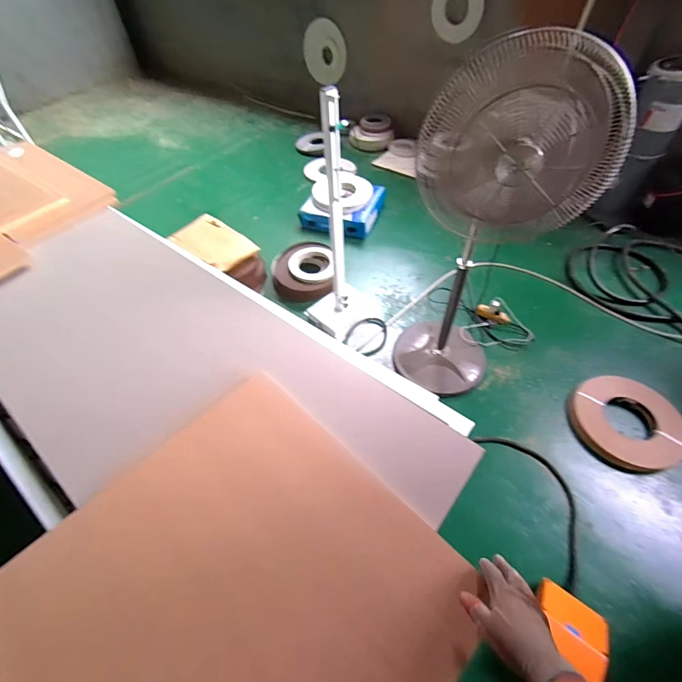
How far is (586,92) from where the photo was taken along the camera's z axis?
853 millimetres

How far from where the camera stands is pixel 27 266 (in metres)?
1.213

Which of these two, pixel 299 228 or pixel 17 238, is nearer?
pixel 17 238

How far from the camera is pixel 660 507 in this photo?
136.4 cm

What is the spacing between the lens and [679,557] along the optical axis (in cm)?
127.6

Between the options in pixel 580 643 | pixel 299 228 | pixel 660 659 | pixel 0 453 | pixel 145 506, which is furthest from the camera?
pixel 299 228

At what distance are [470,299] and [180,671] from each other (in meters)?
1.817

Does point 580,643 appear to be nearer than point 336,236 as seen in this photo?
Yes

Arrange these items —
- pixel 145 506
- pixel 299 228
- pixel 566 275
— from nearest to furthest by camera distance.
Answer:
1. pixel 145 506
2. pixel 566 275
3. pixel 299 228

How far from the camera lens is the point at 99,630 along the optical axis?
0.582 meters

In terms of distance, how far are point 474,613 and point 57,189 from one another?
184.3 cm

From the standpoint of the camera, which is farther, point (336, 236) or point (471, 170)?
point (336, 236)

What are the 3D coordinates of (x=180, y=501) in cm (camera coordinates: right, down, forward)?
(-31.4, 31.5, 72.0)

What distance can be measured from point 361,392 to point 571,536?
1.033 metres

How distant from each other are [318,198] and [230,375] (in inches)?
73.20

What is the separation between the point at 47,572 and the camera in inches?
24.32

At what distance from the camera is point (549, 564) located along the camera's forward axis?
1.282 meters

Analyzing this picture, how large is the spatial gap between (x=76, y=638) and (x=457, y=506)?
1.224 m

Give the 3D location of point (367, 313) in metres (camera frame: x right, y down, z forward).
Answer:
(0.134, -0.145, 1.899)

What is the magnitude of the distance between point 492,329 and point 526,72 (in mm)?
1218

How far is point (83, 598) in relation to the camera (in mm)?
602

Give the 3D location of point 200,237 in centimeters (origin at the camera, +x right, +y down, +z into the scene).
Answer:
(-76.6, -56.5, 200.4)

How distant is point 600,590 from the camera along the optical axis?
1.217 metres
